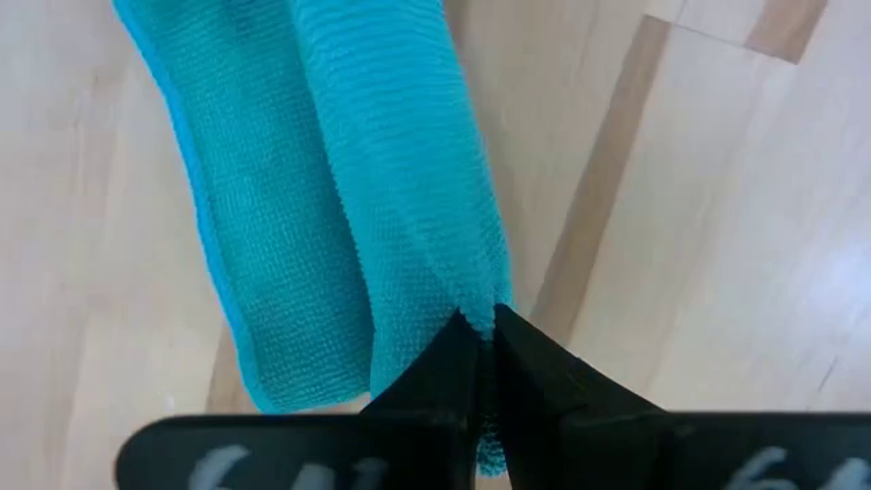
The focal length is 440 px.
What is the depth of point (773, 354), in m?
0.13
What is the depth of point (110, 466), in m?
0.15
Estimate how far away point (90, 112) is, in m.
0.12
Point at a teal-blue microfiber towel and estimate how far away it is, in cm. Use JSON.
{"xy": [313, 86], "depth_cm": 10.6}
